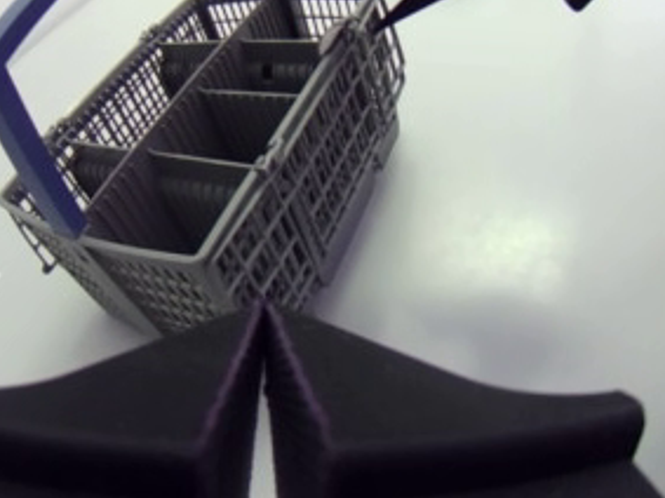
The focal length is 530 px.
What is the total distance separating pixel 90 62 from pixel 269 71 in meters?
0.396

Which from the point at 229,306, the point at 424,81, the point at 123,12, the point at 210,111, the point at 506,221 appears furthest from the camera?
the point at 123,12

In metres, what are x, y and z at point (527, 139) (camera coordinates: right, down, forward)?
(0.139, -0.073, 0.354)

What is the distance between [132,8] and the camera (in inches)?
26.15

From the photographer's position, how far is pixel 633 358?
248 millimetres

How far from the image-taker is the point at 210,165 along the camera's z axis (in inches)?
9.59

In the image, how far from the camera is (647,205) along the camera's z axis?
29.9 cm

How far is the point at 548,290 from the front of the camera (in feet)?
0.935

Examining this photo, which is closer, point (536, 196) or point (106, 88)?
point (106, 88)

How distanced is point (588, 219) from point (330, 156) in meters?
0.167

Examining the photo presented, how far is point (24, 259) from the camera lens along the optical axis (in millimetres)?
390

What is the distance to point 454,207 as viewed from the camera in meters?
0.334

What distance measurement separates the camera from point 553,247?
30.0 cm

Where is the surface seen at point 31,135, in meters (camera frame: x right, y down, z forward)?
(-0.117, -0.042, 0.181)

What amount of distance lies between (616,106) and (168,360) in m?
0.389

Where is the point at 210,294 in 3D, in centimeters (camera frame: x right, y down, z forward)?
(-4.9, 1.9, 21.0)

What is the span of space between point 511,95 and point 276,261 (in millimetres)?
251

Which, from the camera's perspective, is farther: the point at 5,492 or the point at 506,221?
the point at 506,221

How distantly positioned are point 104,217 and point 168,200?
4.2 centimetres

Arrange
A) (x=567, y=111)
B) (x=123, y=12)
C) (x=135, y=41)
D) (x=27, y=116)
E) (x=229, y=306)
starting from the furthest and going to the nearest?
(x=123, y=12), (x=135, y=41), (x=567, y=111), (x=229, y=306), (x=27, y=116)

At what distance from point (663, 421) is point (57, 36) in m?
0.839

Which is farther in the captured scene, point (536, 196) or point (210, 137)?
point (536, 196)

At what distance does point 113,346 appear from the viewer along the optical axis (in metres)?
0.322
